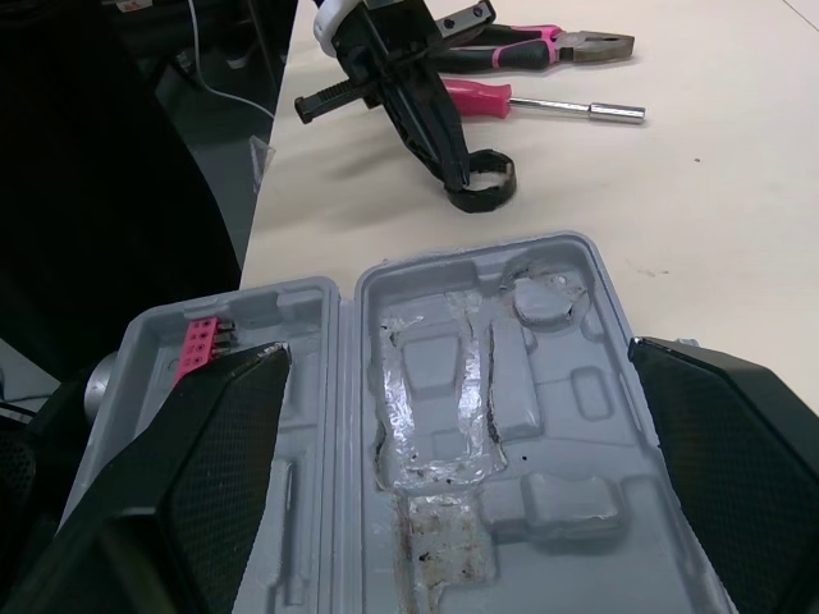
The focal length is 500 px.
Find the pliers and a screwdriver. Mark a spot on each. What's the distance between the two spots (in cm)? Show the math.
Pliers: at (525, 42), depth ~ 37.7 cm
Screwdriver: at (480, 94), depth ~ 34.1 cm
Difference across the image ~ 6.6 cm
Depth difference = 37.7 - 34.1 = 3.6 cm
Straight-line distance = sqrt(difference across the image**2 + depth difference**2) = sqrt(6.6**2 + 3.6**2) = 7.5 cm
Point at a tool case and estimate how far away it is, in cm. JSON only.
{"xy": [486, 371], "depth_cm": 22.7}
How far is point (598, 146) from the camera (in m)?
0.32
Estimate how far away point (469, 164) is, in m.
0.31
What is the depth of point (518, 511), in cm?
18.1
